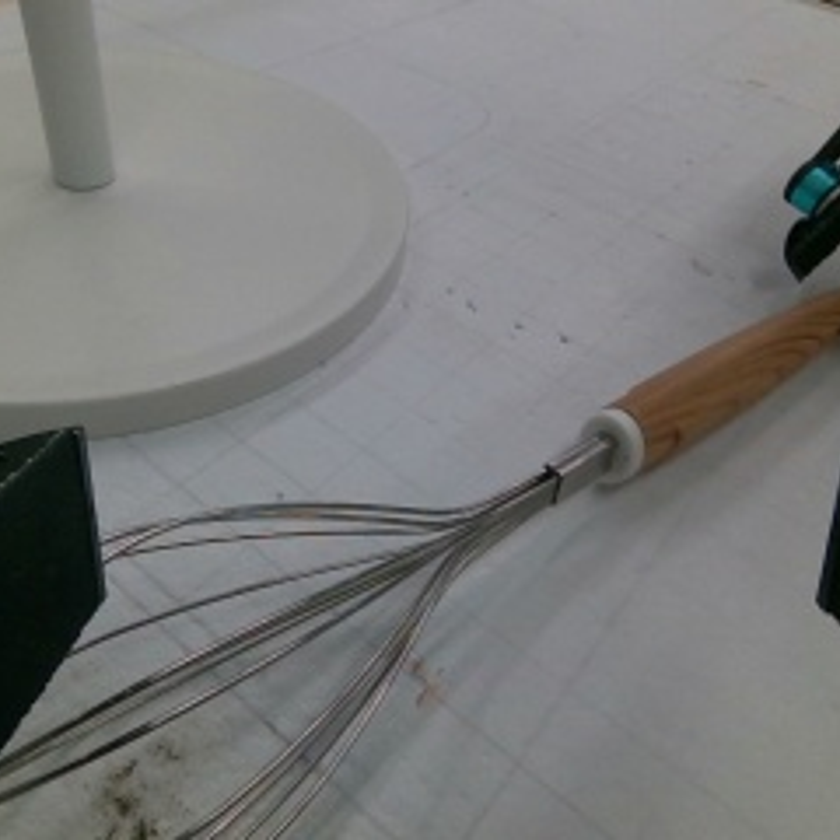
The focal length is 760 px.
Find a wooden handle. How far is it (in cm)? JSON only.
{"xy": [712, 386], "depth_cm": 19.9}
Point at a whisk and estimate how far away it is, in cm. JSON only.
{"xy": [428, 544], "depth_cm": 16.8}
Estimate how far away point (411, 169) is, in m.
0.296
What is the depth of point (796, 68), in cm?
43.6
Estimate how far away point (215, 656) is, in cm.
14.8
